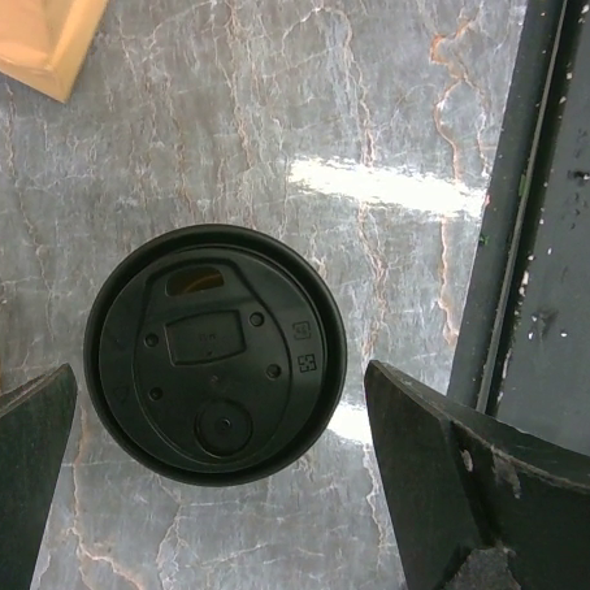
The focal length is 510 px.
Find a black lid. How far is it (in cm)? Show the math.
Pixel: (215, 345)
Edge pixels: (85, 355), (345, 355)
Span in the image = 345 - 85 = 260 px
Real span ~ 8.6 cm
Distance = focal length * real span / span in the image = 510 * 8.6 / 260 = 16.9 cm
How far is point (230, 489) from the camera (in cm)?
26.6
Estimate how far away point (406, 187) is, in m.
0.255
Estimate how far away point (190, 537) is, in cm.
26.8
